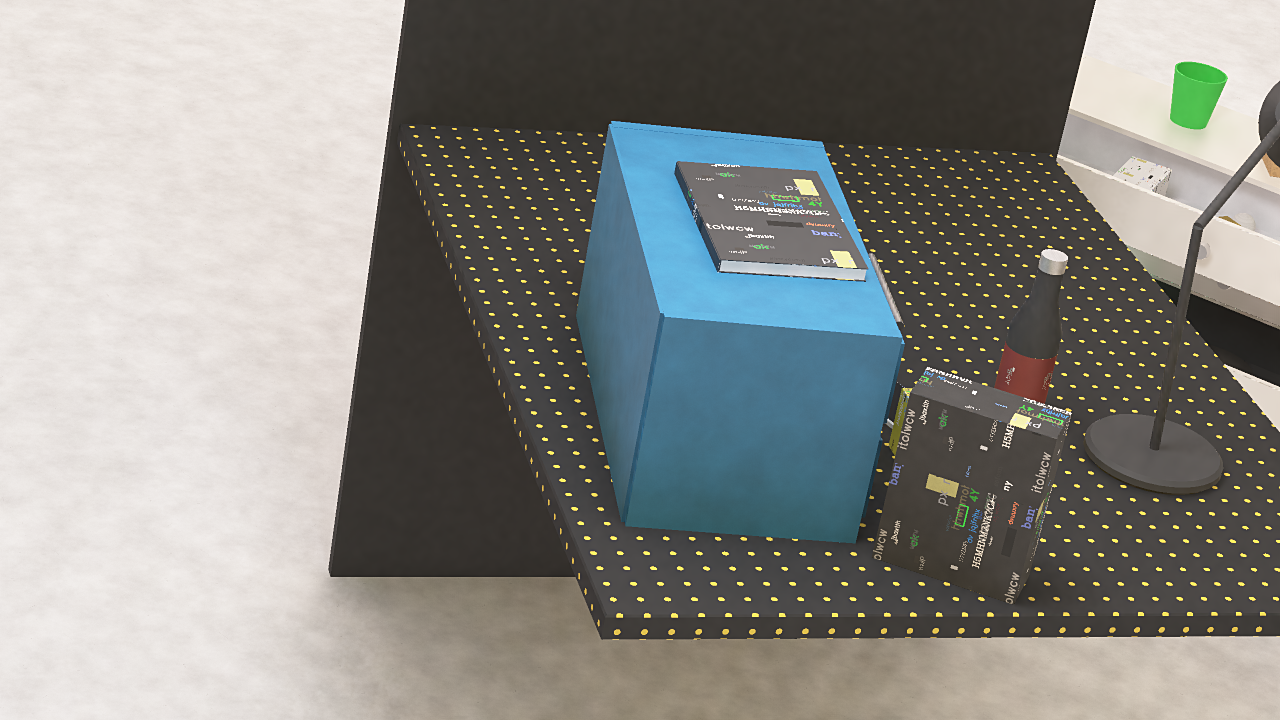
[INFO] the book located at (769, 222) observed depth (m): 3.27
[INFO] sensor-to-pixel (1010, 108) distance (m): 4.21
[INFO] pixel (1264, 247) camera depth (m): 4.57
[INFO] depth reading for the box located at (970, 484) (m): 3.13
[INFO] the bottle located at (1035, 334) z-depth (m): 3.41
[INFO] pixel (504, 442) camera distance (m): 4.27
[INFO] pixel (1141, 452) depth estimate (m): 3.48
